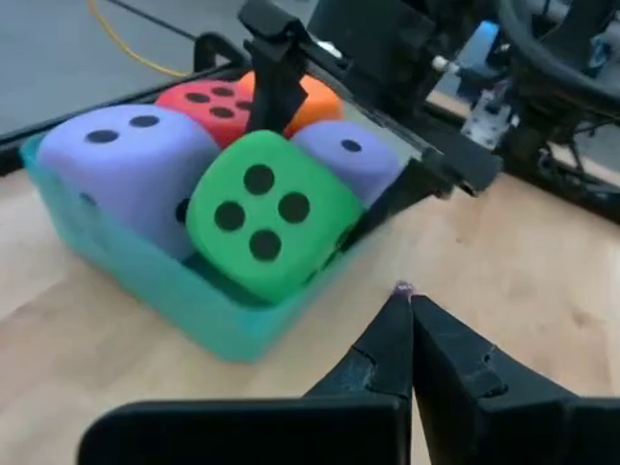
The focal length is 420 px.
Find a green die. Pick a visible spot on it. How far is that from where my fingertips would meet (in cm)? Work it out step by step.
Where the fingertips would meet: at (409, 310), depth ≈ 11.0 cm
Green die: at (273, 212), depth ≈ 23.8 cm
Ahead = object depth − fingertip depth = 23.8 − 11.0 = 12.8 cm
Right of the fingertips ≈ -6.5 cm
Down from the fingertips ≈ -3.3 cm
Distance = √(ahead² + right² + down²) = √(12.8² + (-6.5)² + (-3.3)²) = 14.7 cm
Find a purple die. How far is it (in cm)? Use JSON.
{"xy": [129, 154], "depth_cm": 23.2}
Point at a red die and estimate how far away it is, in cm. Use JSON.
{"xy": [213, 101], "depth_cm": 30.9}
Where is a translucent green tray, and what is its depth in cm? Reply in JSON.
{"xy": [235, 327], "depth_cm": 22.7}
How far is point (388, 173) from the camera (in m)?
0.30
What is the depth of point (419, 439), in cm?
25.4
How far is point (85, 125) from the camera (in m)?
0.24
